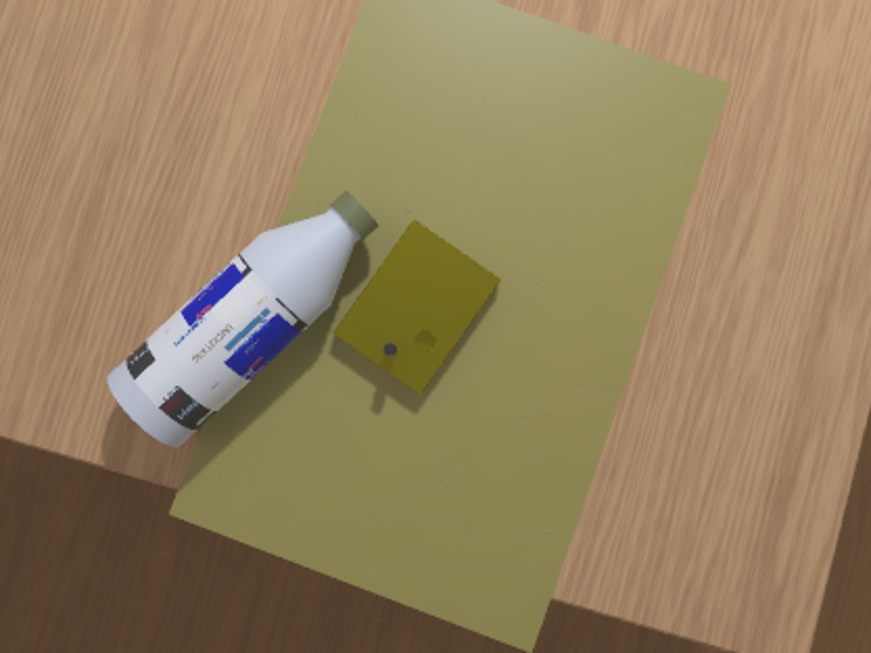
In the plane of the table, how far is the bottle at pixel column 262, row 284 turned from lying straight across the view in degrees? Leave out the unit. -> 43
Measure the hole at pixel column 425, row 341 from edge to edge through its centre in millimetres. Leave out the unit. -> 13
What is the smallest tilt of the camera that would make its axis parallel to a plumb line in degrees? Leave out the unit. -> 2
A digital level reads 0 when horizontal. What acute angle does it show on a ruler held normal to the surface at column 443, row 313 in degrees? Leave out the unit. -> 90
